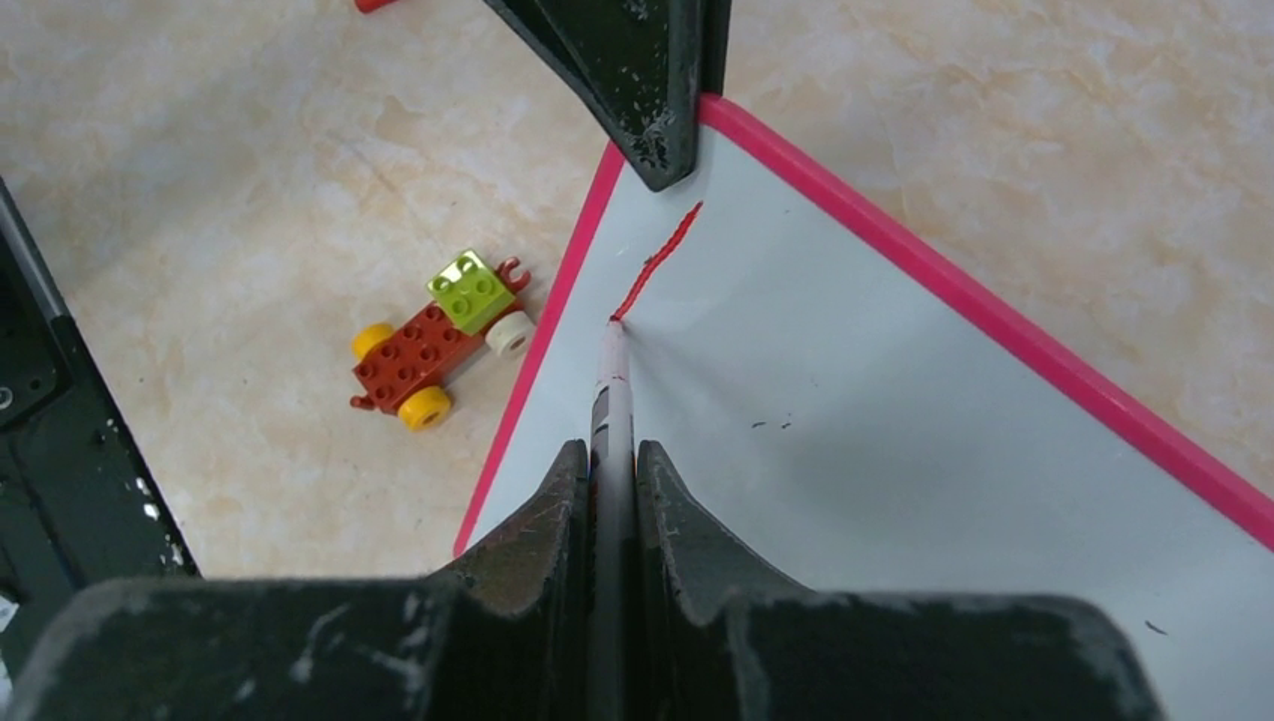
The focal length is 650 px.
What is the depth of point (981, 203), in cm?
36.1
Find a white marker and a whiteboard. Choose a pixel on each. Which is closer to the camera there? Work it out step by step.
White marker: at (607, 472), depth: about 11.5 cm
Whiteboard: at (914, 451), depth: about 14.9 cm
Compare the depths: 11.5 < 14.9
Answer: white marker
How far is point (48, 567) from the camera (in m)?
0.380
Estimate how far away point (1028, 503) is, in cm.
13.8
